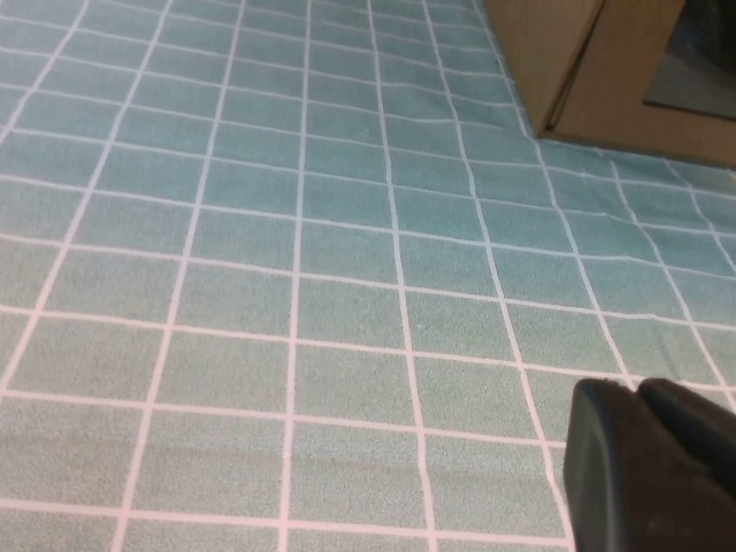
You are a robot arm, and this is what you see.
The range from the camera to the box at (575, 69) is 40.8 centimetres.
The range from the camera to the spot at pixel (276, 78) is 43.1 centimetres.
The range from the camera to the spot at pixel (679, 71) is 41.1 centimetres.
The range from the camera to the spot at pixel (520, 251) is 35.0 centimetres.
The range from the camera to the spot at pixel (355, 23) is 51.8 centimetres.
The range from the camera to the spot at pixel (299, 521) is 22.0 centimetres.
